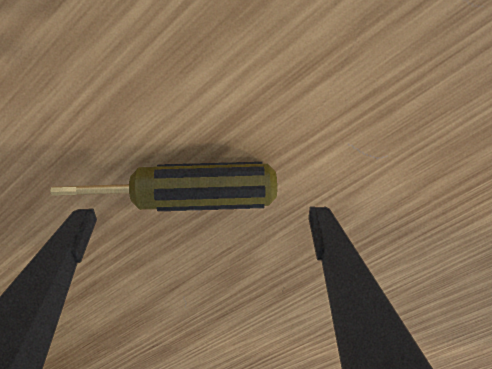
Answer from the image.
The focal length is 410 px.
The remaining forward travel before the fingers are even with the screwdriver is 0.034 m.
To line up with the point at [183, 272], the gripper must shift left.
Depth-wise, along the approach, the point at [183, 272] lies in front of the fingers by 0.051 m.
